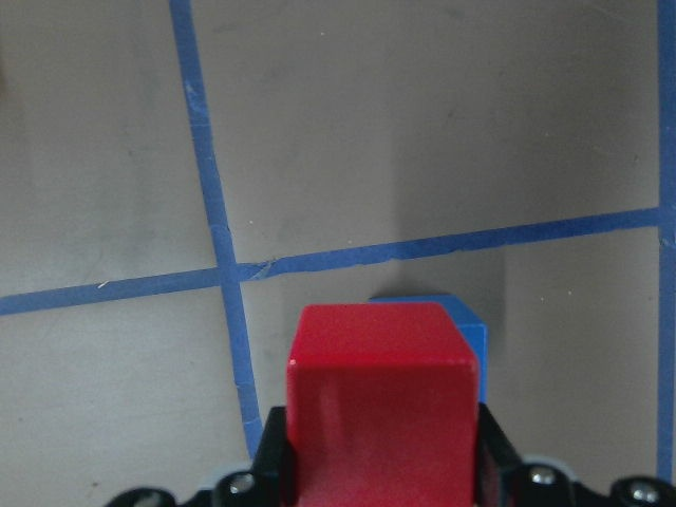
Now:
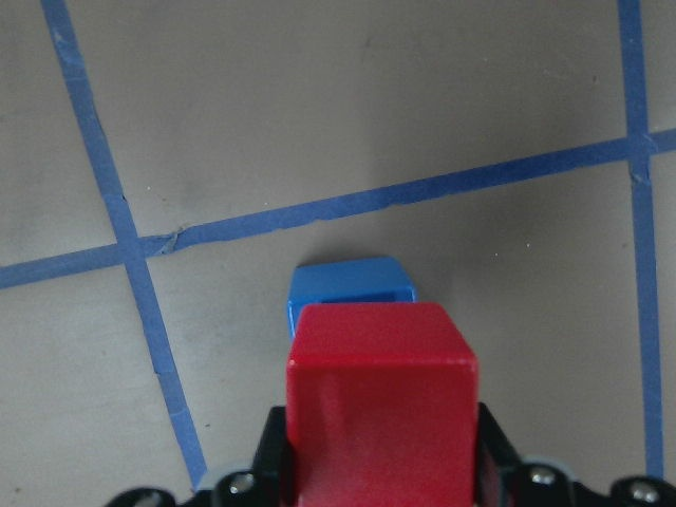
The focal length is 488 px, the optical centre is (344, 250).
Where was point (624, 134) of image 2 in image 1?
[657, 205]
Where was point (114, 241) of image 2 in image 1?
[215, 265]
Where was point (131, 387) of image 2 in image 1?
[212, 395]
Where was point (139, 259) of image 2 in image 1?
[235, 282]
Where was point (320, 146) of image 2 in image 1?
[401, 196]
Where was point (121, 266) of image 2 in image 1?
[218, 288]
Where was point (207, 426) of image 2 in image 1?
hidden
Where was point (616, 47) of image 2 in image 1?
[654, 132]
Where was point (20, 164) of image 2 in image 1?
[141, 193]
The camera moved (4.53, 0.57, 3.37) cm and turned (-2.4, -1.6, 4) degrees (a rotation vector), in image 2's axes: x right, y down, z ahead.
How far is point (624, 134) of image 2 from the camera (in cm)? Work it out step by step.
Match in image 1: (657, 205)
Lens distortion: small
Without the rotation = (657, 205) rotated by (2.4, 1.6, -4) degrees = (674, 160)
Parallax in x = 674 - 624 = 50 px
Pixels from centre = 674 - 344 = 330 px
Depth = (focal length * move right - pixels from centre * move ahead) / parallax = (488 * 4.53 - 330 * 3.37) / 50 = (2210.64 - 1112.1) / 50 = 1098.54 / 50 = 22.0 cm
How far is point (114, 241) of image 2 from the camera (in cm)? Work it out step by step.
Match in image 1: (215, 265)
Lens distortion: small
Without the rotation = (215, 265) rotated by (2.4, 1.6, -4) degrees = (230, 253)
Parallax in x = 230 - 114 = 116 px
Pixels from centre = 230 - 344 = -114 px
Depth = (focal length * move right - pixels from centre * move ahead) / parallax = (488 * 4.53 - (-114) * 3.37) / 116 = (2210.64 - (-384.18)) / 116 = 2594.82 / 116 = 22.4 cm
